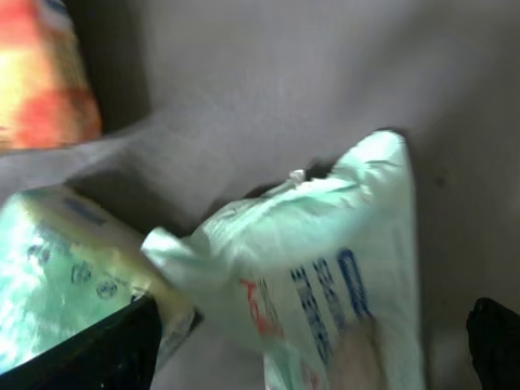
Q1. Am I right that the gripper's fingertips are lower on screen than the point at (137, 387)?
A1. No

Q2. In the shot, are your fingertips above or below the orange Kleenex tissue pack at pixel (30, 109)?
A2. Below

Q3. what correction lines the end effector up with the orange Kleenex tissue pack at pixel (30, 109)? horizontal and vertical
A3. Left by 0.062 meters, up by 0.055 meters

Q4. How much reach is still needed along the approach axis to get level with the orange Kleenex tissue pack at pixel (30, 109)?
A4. Around 0.008 meters

